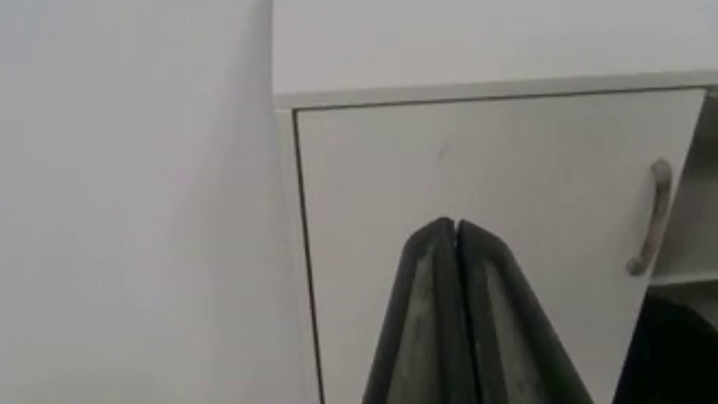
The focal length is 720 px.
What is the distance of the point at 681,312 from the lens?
804 mm

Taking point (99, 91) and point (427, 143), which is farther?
point (99, 91)

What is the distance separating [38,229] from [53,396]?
0.28 metres

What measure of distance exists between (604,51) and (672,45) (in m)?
0.05

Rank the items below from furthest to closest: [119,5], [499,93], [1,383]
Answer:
1. [1,383]
2. [119,5]
3. [499,93]

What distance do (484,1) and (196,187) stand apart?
1.237 ft

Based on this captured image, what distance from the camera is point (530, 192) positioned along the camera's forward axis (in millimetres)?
491

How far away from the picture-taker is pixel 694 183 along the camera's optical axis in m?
0.71

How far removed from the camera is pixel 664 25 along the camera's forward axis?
50.5cm

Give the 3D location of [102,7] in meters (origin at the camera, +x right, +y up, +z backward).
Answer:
(-0.227, 0.171, -0.668)

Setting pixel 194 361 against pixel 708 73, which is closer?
pixel 708 73

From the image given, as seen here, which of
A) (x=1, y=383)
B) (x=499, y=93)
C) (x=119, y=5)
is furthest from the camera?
(x=1, y=383)

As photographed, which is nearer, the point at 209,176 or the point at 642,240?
the point at 642,240

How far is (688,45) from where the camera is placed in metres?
0.48

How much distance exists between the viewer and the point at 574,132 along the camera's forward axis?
0.47 metres

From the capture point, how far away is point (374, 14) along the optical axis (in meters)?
0.53

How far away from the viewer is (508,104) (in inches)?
17.78

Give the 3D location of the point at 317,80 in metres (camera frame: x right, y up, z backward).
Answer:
(-0.025, 0.073, -0.446)

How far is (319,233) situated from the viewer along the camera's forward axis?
0.49 meters

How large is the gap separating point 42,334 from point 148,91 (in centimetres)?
36.3

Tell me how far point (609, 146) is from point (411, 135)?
135 mm

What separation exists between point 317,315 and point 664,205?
26.6cm

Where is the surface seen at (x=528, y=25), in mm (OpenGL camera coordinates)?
(118, 122, -509)
